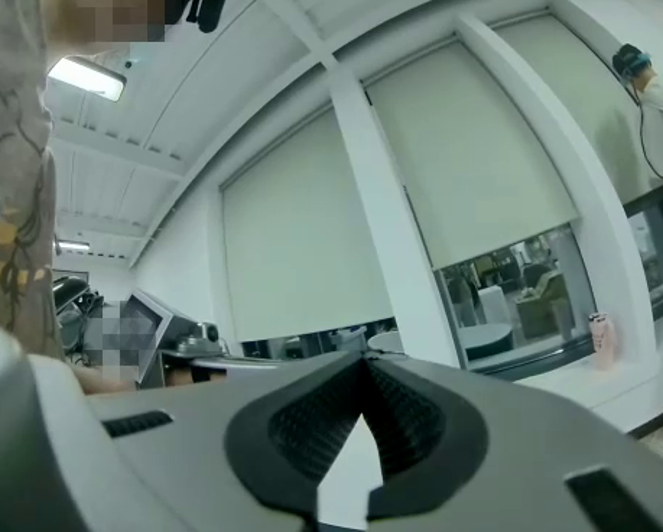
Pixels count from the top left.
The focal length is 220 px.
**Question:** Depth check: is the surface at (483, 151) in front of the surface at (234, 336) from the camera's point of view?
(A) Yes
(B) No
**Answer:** A

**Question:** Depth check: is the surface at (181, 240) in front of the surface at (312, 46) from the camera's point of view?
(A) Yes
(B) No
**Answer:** B

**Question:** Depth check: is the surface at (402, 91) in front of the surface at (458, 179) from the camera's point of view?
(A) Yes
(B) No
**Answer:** B

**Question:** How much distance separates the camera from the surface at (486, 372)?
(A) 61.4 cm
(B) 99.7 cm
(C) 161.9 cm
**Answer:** B

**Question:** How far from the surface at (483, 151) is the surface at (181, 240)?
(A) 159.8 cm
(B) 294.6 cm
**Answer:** B

